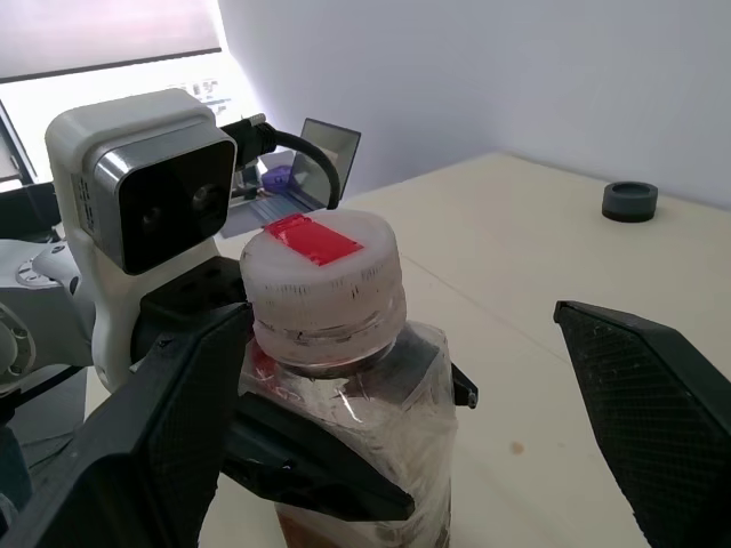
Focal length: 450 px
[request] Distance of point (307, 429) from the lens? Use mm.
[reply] Depth: 109 millimetres.
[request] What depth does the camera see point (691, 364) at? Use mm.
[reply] 67 millimetres from the camera.
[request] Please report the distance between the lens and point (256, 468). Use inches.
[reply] The depth is 4.3 inches.
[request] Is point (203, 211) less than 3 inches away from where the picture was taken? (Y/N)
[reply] N
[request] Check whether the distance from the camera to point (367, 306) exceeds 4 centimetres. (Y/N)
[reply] Y
